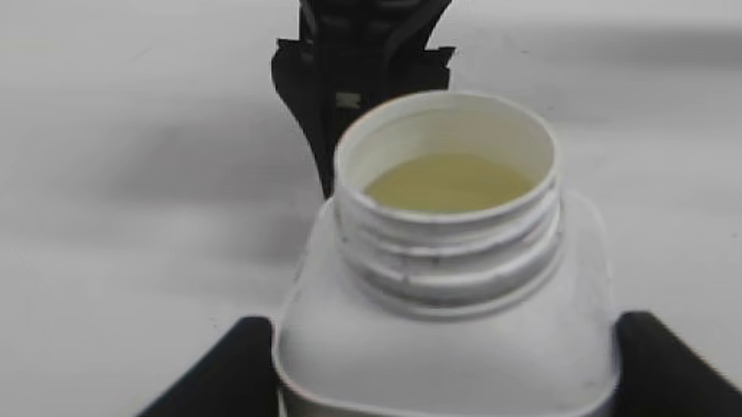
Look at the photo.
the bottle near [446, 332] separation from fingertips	2.0 centimeters
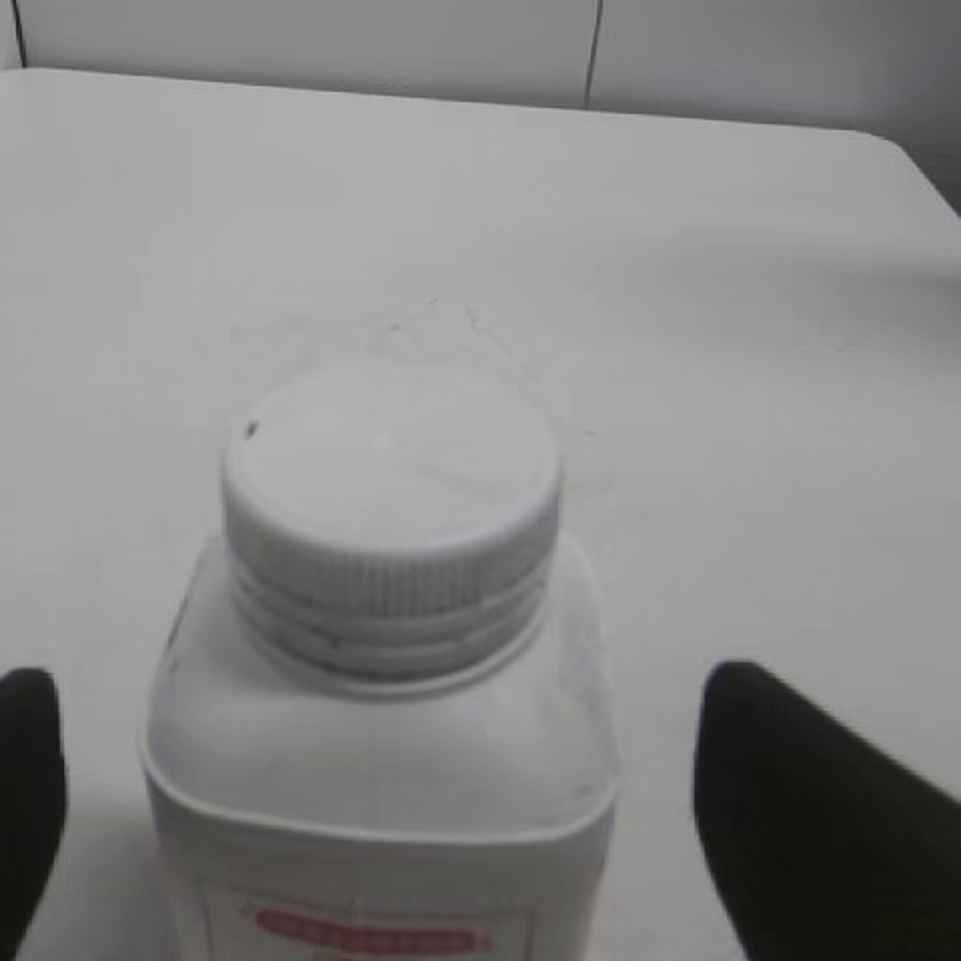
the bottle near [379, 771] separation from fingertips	1.3 centimeters
